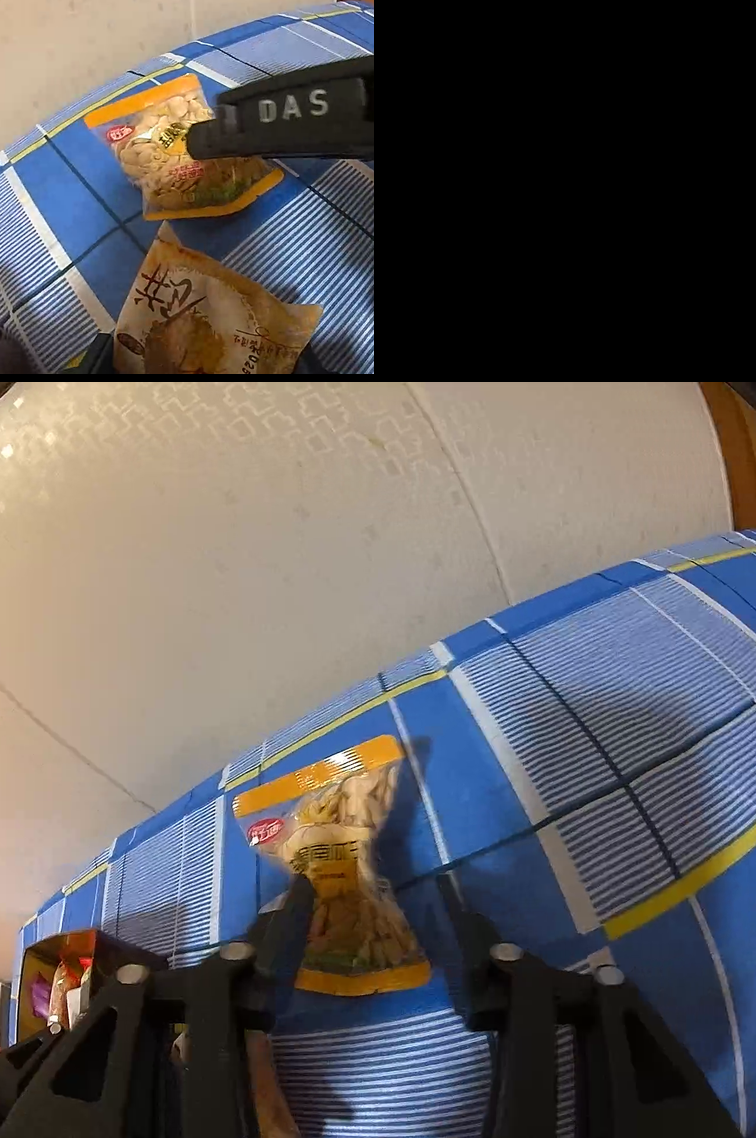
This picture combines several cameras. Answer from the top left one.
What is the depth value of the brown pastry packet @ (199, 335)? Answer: 3.8 in
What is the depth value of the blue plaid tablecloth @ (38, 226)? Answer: 7.7 in
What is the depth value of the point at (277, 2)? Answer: 18.3 in
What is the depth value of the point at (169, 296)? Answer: 4.1 in
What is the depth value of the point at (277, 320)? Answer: 3.7 in
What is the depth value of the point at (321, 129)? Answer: 3.3 in
